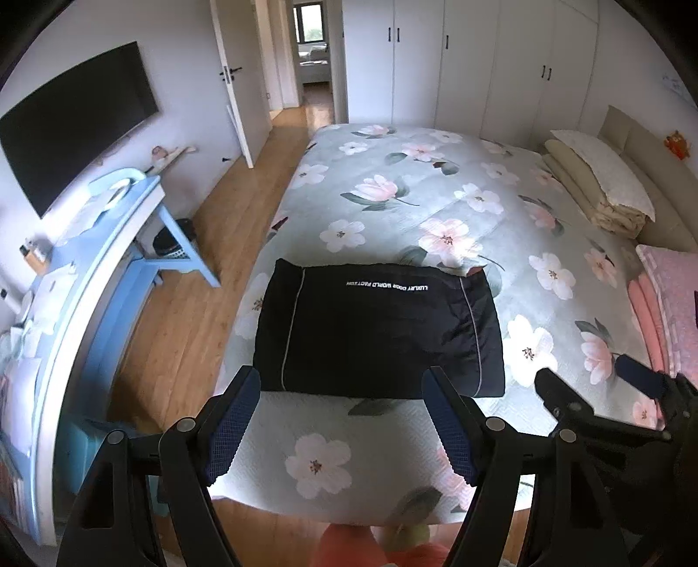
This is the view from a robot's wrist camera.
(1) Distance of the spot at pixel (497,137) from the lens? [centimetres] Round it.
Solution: 175
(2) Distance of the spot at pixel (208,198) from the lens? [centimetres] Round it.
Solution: 189
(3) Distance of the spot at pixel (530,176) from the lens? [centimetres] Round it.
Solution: 103
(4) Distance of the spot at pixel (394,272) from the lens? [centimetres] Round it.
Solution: 57
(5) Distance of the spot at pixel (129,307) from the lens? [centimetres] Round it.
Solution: 106
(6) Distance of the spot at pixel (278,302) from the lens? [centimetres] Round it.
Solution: 57
